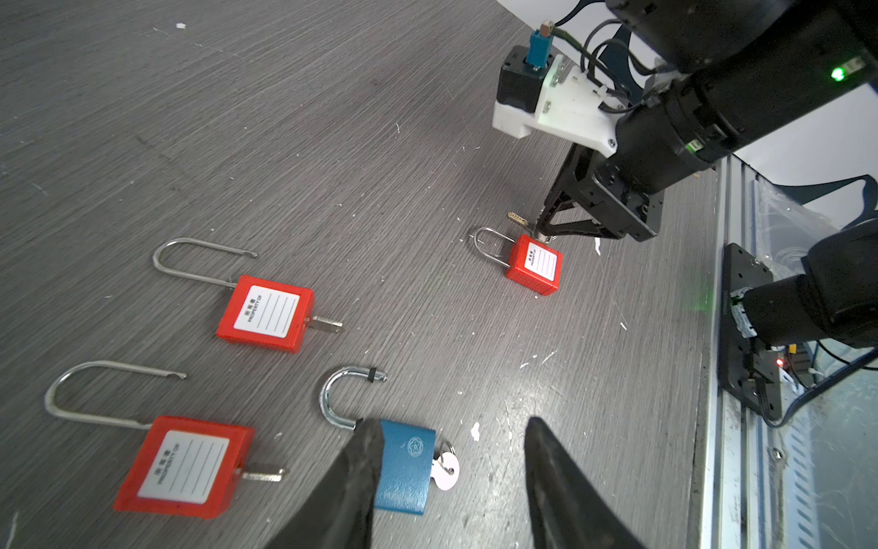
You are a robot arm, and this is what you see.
Query: If this photo were rotated 360 degrees, which side would the red padlock at pixel column 266, row 319 be on, right or left?
A: left B: right
Result: A
Query: From the camera's viewpoint, should the shackle at pixel column 89, row 420 be moved right or left to close the sideways gap to the red padlock at pixel column 266, row 319?
A: right B: left
Result: A
Query: If the blue padlock at pixel column 409, row 465 and the shackle at pixel column 89, row 420 exchange spots in this image, where does the blue padlock at pixel column 409, row 465 sit relative to the shackle at pixel column 89, row 420, right or left?
A: right B: left
Result: B
Query: If each object's y is its pixel distance from the top edge of the image, which is farther from zero, the shackle at pixel column 89, row 420 or the red padlock at pixel column 266, row 319?
A: the red padlock B: the shackle
Result: B
